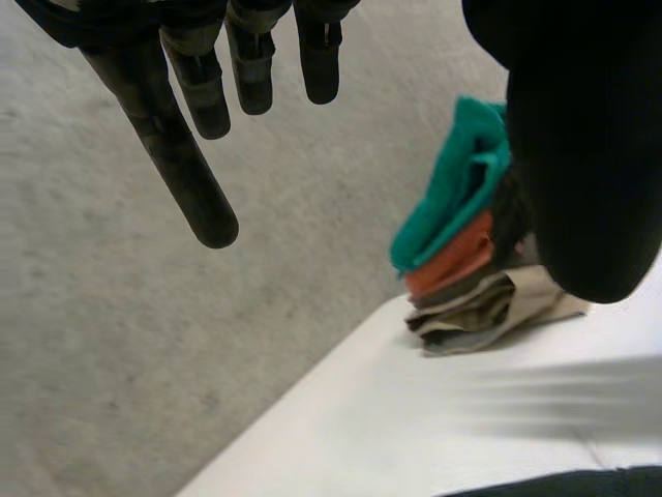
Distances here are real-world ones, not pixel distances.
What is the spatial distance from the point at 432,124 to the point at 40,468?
1.20 metres

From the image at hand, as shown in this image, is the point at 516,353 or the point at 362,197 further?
the point at 362,197

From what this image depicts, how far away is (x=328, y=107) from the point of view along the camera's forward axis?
3.216ft

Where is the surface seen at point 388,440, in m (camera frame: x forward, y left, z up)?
(0.390, -0.054, -0.182)

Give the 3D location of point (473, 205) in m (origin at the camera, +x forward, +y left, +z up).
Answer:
(0.428, -0.149, 0.049)

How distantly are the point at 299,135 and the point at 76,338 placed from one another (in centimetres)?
58.4

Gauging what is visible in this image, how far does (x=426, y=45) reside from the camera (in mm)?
1368

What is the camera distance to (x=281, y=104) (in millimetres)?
892

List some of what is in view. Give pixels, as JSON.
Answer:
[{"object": "dark cloth", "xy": [579, 483]}]

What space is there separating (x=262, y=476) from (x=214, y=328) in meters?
0.26

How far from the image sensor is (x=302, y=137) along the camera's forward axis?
2.959ft

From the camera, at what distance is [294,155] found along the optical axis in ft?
2.86

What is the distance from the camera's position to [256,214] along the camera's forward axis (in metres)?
0.77

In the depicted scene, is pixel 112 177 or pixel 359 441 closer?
pixel 359 441

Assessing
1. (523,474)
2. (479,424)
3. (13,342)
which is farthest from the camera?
(13,342)

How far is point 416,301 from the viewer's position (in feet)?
1.78

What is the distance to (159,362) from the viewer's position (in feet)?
1.94

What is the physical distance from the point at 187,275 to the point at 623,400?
0.58 meters
